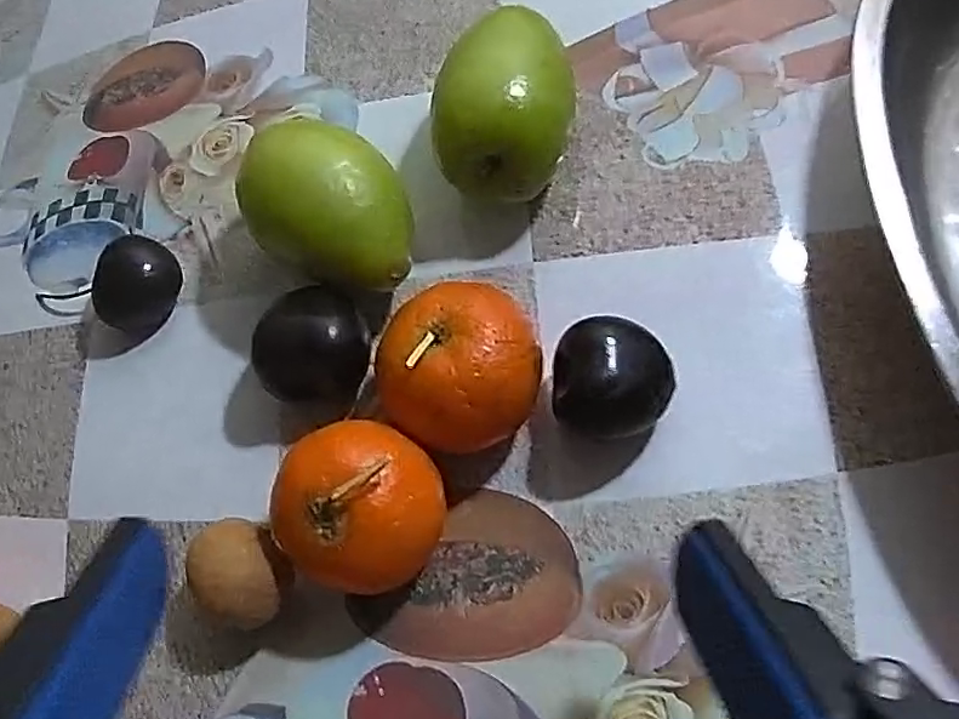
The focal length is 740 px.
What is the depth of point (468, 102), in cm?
16.8
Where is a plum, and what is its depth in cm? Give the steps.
Location: (611, 377)
Edges: (613, 315), (613, 439)
Apparent size = 439 − 315 = 124 px
Actual size ≈ 2.6 cm
Depth = focal length × actual size ÷ apparent size = 740 × 2.6 ÷ 124 = 15.5 cm
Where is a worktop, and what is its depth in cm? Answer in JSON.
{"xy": [661, 272], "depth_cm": 17.5}
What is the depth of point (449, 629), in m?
0.155
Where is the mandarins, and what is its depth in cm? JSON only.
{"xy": [359, 504], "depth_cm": 14.0}
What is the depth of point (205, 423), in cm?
19.0
